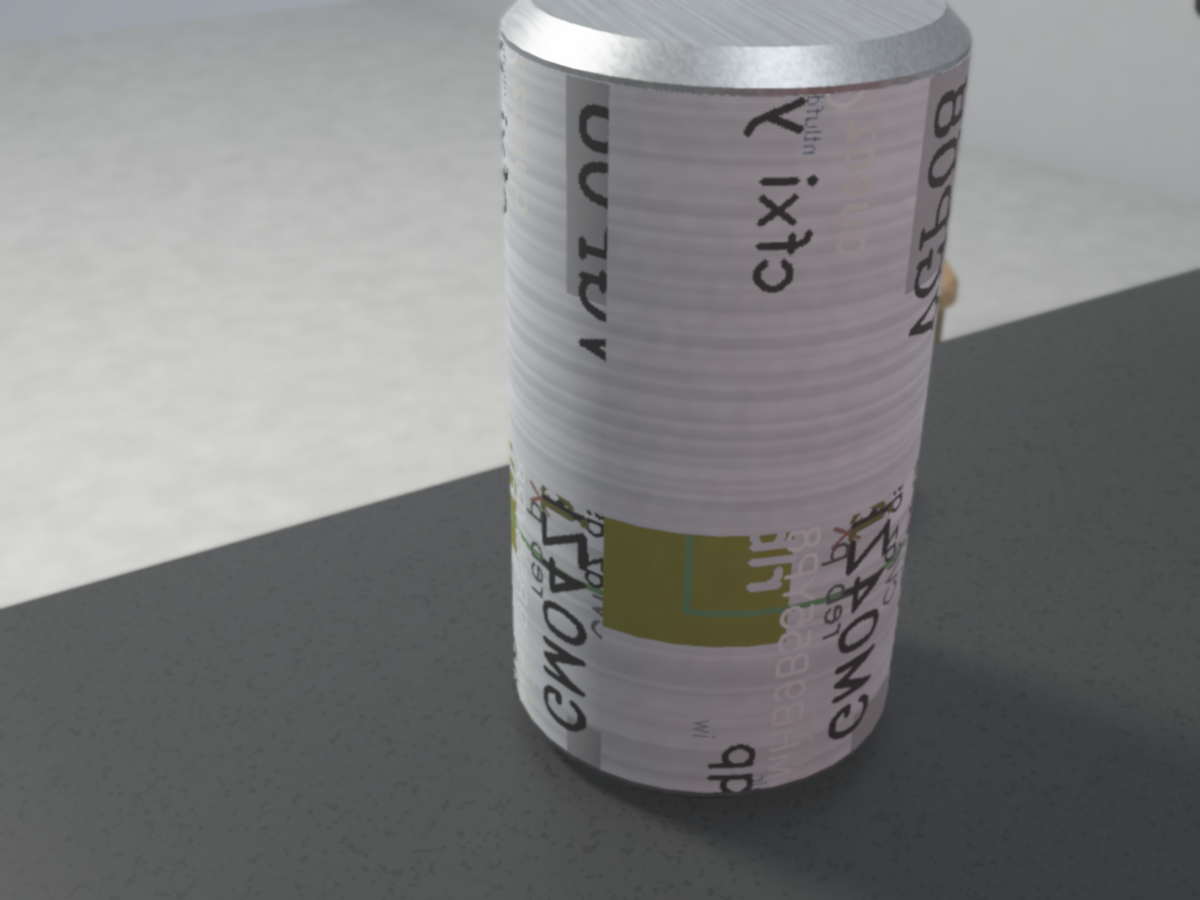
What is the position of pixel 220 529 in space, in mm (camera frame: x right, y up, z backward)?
(-505, -106, -1971)

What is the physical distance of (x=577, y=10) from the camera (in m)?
0.20

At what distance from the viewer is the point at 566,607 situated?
23.0cm

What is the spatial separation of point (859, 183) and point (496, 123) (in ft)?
11.40

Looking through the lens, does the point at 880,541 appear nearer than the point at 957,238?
Yes

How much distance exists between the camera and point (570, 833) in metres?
0.23

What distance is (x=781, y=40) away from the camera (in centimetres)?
18.5

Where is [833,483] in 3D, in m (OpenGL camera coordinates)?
(0.033, -0.005, -0.212)

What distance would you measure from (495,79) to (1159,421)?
12.156ft

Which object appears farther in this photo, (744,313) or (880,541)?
(880,541)

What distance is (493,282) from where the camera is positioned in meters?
2.71

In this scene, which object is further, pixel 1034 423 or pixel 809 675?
pixel 1034 423

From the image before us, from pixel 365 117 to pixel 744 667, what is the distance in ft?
11.58

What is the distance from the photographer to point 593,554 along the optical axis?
8.71 inches

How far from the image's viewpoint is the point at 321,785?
24.4cm

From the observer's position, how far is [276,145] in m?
3.40
